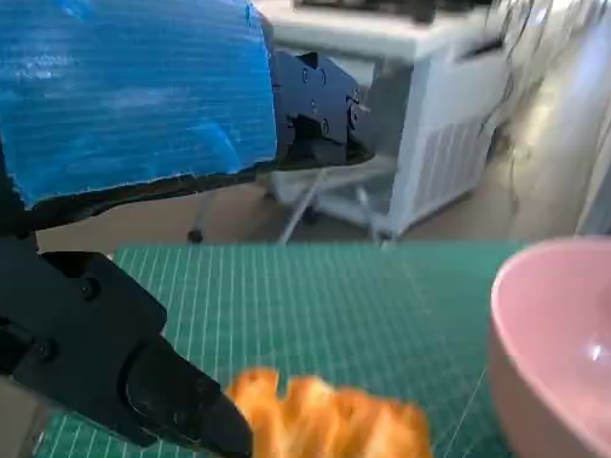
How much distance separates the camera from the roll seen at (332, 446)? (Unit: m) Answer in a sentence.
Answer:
The camera sees the roll seen at (332, 446) at a depth of 0.22 metres.
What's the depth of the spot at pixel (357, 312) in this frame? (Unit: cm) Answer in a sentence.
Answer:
From the viewpoint of this photo, the spot at pixel (357, 312) is 37 centimetres away.
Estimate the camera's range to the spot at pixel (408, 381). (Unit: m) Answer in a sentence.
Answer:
Looking through the camera, the spot at pixel (408, 381) is about 0.31 metres away.
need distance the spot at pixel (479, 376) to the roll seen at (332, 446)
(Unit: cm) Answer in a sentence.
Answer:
The segment joining the spot at pixel (479, 376) and the roll seen at (332, 446) has a length of 14 centimetres.
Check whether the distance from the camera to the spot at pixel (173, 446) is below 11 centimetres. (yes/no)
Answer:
No.
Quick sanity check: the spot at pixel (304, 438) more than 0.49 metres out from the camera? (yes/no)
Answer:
No.
